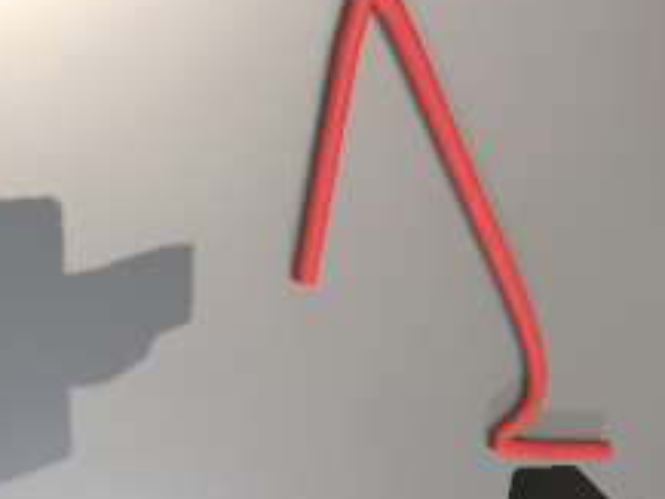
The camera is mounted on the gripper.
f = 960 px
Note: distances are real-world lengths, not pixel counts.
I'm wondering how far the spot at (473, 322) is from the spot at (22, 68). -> 0.117 metres.
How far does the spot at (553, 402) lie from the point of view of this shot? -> 0.248 metres.
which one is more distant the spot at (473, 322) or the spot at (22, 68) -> The spot at (473, 322).
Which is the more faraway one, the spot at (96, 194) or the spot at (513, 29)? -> The spot at (513, 29).
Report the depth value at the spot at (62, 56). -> 0.165 metres.
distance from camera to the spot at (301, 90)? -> 0.188 metres.
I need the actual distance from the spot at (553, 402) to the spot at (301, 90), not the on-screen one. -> 0.109 metres.
